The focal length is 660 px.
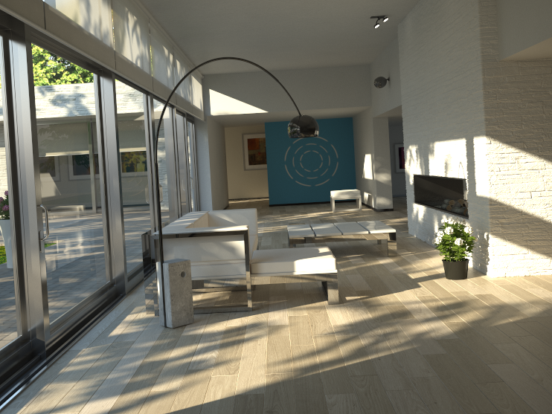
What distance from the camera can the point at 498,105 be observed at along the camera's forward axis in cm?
596

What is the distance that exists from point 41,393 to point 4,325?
615 mm

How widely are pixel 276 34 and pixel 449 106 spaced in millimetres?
3545

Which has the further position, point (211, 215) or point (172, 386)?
point (211, 215)

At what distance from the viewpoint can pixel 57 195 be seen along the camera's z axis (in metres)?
4.73

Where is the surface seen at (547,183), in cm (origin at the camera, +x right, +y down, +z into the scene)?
(244, -22, 602)

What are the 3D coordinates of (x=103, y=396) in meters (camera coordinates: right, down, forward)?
(-0.90, 0.98, 3.45)

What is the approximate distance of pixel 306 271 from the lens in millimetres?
5290

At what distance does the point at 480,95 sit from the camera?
6.02 metres

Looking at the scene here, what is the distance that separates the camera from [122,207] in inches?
242

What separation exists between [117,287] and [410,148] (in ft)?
15.9

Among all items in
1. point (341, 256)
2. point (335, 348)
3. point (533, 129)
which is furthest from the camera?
point (341, 256)

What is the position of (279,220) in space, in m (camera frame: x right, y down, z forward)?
(0.06, 0.26, 13.09)

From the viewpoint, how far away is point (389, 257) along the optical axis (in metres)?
7.58

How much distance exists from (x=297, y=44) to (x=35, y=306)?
7426mm

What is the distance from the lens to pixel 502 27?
578 centimetres

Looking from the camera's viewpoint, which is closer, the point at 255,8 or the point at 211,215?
the point at 211,215

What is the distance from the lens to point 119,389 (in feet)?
11.7

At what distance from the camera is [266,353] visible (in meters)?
4.07

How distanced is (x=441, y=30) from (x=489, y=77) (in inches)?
57.3

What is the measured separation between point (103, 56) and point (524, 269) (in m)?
4.20

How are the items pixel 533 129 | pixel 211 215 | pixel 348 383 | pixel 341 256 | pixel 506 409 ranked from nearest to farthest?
pixel 506 409, pixel 348 383, pixel 533 129, pixel 211 215, pixel 341 256

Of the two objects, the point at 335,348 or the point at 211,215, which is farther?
the point at 211,215
